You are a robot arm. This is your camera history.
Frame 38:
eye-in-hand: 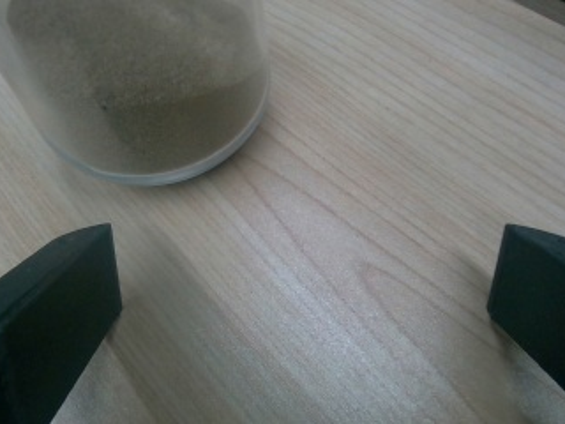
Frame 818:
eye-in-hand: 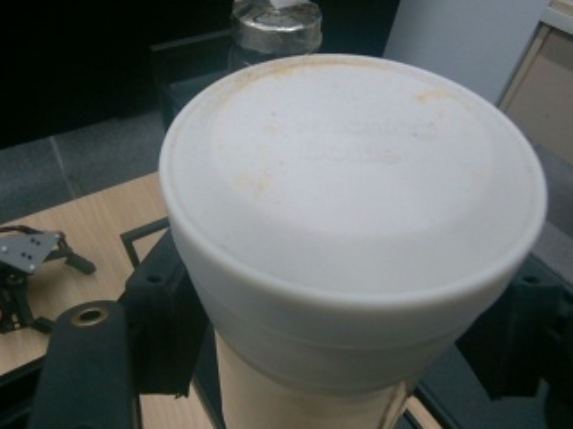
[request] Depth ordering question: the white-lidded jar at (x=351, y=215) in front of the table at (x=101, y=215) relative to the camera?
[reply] Yes.
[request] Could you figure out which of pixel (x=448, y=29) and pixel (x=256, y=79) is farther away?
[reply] Pixel (x=448, y=29).
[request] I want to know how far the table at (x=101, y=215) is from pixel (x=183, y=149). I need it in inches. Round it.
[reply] 25 inches.
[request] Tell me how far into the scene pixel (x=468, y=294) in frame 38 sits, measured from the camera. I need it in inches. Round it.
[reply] 3 inches.
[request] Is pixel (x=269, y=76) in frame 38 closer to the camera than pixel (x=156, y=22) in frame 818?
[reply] Yes.
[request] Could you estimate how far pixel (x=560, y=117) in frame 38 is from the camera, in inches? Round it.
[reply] 4 inches.
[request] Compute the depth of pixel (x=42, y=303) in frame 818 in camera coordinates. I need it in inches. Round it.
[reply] 21 inches.
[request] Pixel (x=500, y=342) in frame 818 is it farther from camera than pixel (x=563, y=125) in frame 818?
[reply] No.
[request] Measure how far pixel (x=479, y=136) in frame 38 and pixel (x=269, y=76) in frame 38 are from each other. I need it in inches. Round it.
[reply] 2 inches.
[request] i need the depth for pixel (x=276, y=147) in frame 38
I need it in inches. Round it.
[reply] 4 inches.
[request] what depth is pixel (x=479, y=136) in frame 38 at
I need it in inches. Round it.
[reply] 4 inches.
